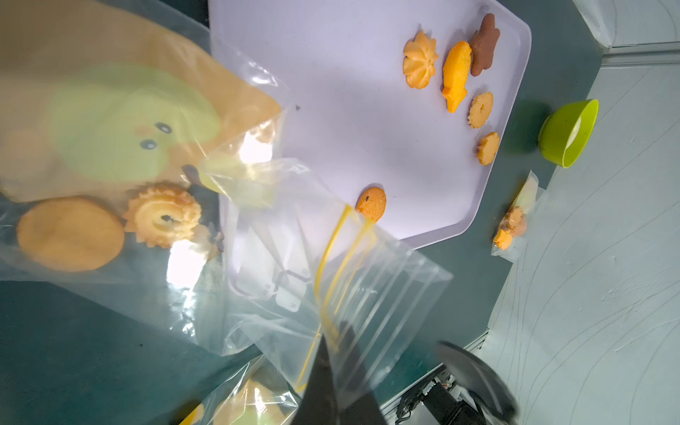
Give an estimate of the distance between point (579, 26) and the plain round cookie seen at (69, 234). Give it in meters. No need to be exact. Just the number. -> 0.67
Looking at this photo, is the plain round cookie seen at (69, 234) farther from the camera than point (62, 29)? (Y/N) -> Y
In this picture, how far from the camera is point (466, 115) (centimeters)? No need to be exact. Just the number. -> 30
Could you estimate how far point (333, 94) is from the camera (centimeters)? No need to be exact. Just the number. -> 19
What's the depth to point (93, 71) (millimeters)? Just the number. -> 107
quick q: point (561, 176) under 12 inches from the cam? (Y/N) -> N
